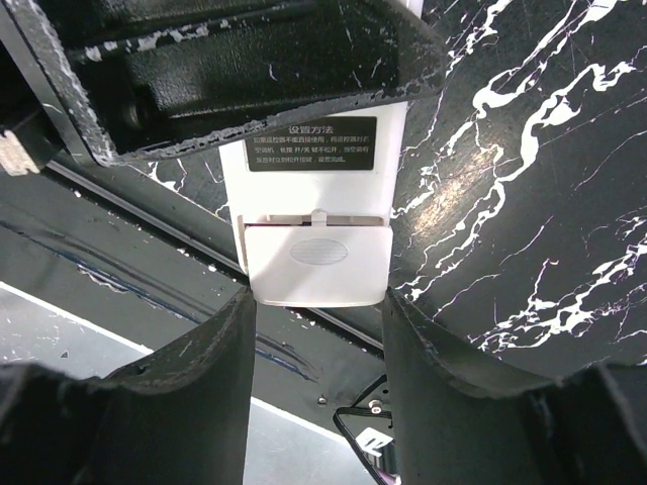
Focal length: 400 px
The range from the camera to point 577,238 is 0.304 m.
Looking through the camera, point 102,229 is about 0.311 m away.
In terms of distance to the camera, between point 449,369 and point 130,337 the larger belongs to point 130,337.
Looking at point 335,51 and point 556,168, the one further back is point 556,168.
